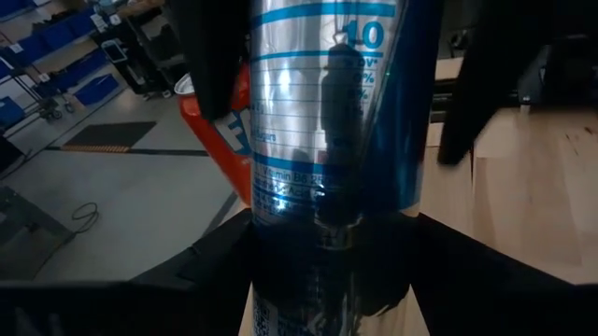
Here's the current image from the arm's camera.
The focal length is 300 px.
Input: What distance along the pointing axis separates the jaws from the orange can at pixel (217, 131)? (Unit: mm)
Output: 116 millimetres
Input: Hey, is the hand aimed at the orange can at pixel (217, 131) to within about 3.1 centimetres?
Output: No
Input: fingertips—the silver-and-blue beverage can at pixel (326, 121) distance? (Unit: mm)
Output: 51 millimetres
